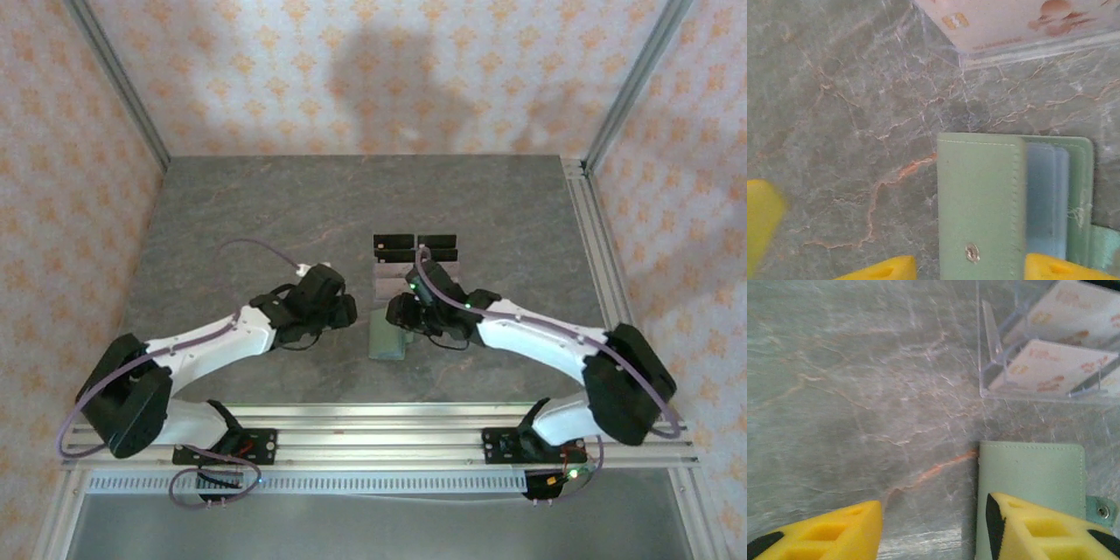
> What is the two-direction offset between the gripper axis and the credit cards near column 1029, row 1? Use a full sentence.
In the wrist camera view, aligning the jaws with the credit cards near column 1029, row 1 takes a move of 1.0 inches to the right and 2.8 inches up.
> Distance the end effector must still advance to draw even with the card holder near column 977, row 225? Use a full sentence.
The along-axis distance from the fingertips to the card holder near column 977, row 225 works out to 1.6 inches.
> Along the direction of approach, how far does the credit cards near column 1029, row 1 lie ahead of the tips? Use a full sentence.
Counting only the direction the gripper points, the credit cards near column 1029, row 1 are ahead of the jaw tips by 3.0 inches.
